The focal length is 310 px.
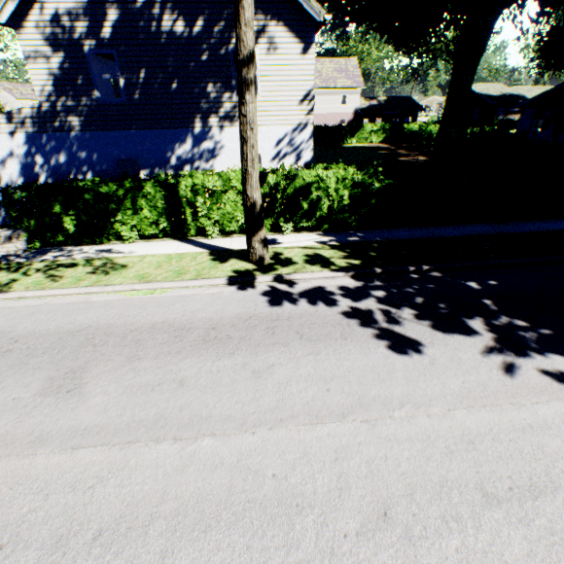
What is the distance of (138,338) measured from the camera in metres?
6.37

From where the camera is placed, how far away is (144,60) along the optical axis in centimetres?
1094

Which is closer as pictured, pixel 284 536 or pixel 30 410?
pixel 284 536

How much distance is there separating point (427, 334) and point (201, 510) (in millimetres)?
4892

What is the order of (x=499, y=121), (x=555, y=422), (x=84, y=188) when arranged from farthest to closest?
(x=499, y=121)
(x=84, y=188)
(x=555, y=422)

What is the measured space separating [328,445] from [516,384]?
335cm

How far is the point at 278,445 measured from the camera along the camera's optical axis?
14.1ft

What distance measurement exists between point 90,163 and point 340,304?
1168cm

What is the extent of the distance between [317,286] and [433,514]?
206 inches

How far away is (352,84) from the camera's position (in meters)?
47.5

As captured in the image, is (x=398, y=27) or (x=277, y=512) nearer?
(x=277, y=512)

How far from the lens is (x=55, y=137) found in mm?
11841

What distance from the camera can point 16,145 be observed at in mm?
11840

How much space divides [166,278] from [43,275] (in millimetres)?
3601

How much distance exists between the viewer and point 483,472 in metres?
3.93

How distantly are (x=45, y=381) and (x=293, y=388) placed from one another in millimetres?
4272

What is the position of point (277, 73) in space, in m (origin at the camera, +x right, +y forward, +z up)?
(-0.17, 11.51, 7.86)

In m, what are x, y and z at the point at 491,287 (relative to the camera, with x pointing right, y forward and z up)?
(5.26, 7.83, -0.13)

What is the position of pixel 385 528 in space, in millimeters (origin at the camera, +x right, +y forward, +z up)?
(1122, 3446, -2669)

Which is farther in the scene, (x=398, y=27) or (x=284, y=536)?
(x=398, y=27)

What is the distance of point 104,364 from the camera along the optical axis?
5.75m

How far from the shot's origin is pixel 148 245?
10532mm

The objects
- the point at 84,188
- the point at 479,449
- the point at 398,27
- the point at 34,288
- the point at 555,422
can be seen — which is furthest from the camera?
the point at 398,27
